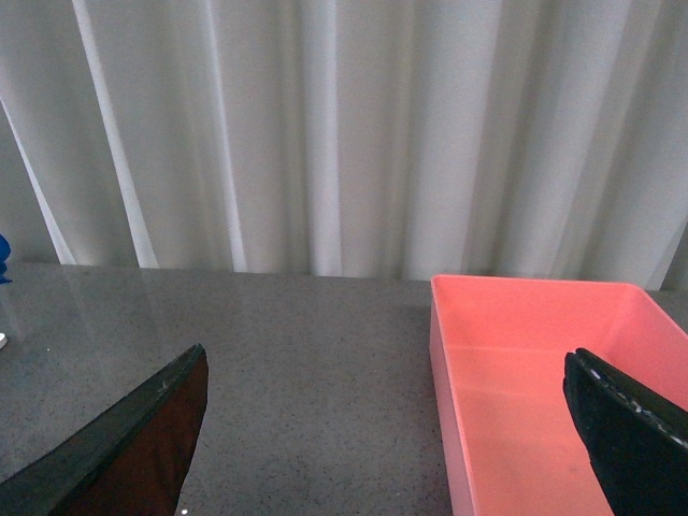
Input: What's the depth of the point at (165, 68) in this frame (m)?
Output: 0.597
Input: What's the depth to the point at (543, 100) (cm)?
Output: 57.6
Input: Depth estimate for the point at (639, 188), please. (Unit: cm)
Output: 61.0
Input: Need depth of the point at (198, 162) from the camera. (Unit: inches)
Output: 26.8
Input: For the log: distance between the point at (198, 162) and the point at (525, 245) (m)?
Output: 0.535
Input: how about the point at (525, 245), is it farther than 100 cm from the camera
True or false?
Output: false
